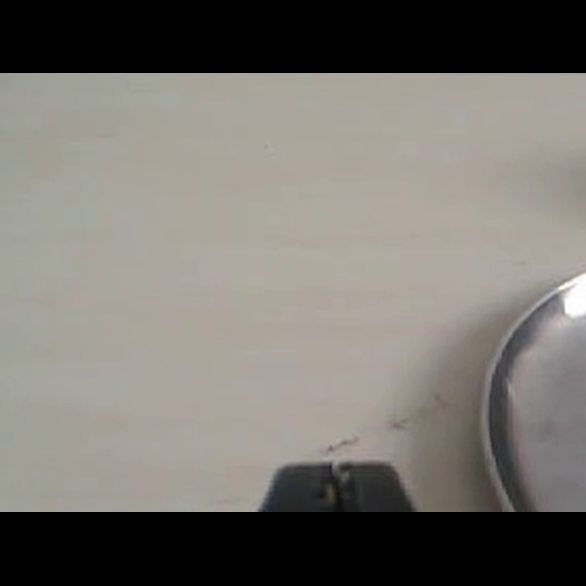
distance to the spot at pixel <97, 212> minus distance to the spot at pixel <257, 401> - 122 millimeters
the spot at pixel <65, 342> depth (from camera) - 437 millimeters
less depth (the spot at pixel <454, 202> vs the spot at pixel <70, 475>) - the spot at pixel <70, 475>
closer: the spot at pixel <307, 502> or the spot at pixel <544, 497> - the spot at pixel <307, 502>
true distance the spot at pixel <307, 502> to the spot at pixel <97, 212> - 439 millimeters
